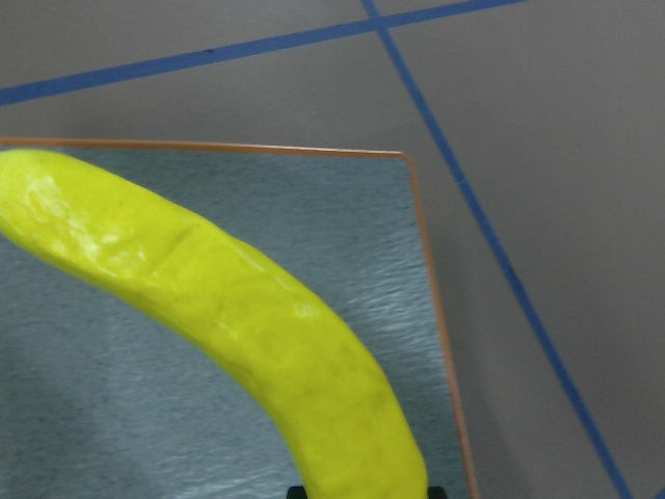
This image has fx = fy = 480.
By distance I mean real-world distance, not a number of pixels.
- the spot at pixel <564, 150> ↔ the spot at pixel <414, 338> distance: 25.1 cm
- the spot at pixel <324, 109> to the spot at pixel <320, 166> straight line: 9.8 cm
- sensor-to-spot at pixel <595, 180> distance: 40.7 cm
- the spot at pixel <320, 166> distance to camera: 25.2 cm
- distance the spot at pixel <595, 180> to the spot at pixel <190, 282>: 37.9 cm
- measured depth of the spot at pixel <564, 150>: 40.4 cm
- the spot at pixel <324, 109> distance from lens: 33.4 cm
